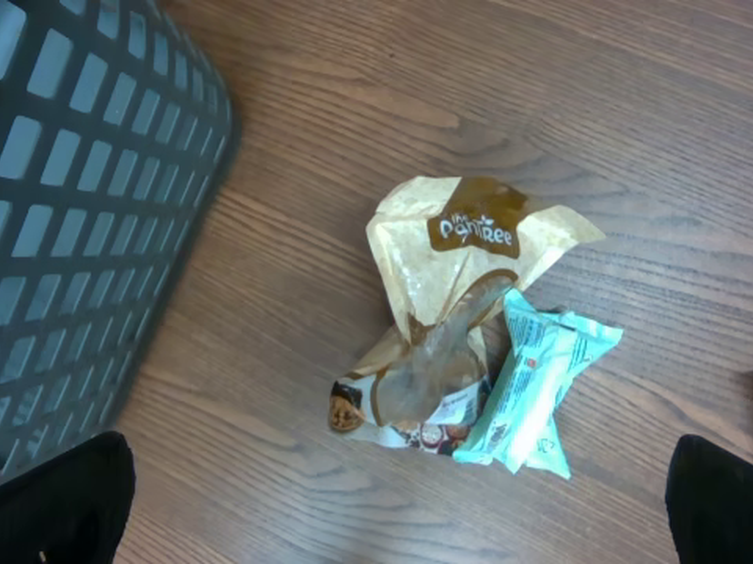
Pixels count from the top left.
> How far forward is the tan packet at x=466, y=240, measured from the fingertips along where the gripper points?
0.22 meters.
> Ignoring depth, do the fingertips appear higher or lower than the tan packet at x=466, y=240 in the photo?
The fingertips are lower in the photo.
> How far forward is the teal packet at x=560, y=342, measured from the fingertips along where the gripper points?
0.21 meters.
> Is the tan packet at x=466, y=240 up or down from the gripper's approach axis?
To aim directly at the tan packet at x=466, y=240, the end effector must shift, in its own frame, down.
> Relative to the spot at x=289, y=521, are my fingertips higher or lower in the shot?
In the shot, the fingertips appear higher than the spot at x=289, y=521.
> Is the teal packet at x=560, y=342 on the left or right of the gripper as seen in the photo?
Hmm, right.
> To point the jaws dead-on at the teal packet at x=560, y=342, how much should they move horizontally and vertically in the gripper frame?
It's 0.11 meters right and 0.11 meters down in the gripper's frame.
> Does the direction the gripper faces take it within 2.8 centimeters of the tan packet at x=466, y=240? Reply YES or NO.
NO
